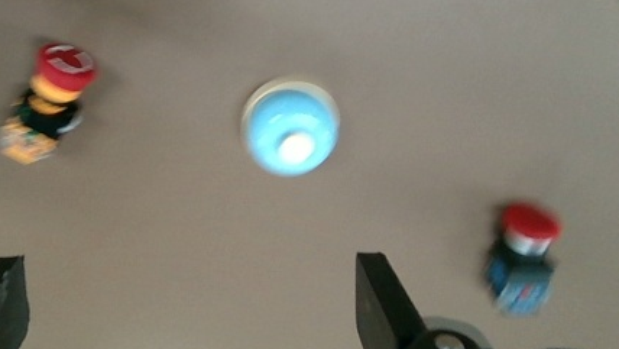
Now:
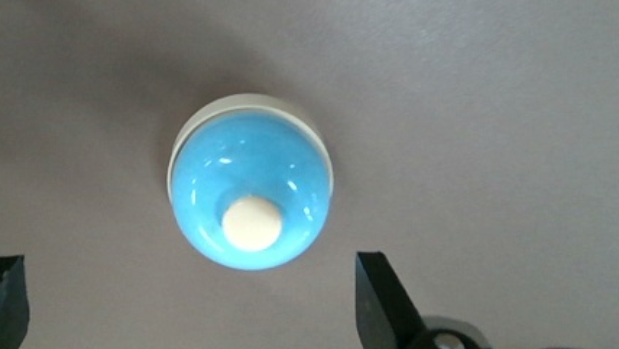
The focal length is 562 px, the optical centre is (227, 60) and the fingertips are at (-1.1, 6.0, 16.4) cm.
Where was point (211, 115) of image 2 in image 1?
[262, 95]
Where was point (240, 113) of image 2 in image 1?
[278, 92]
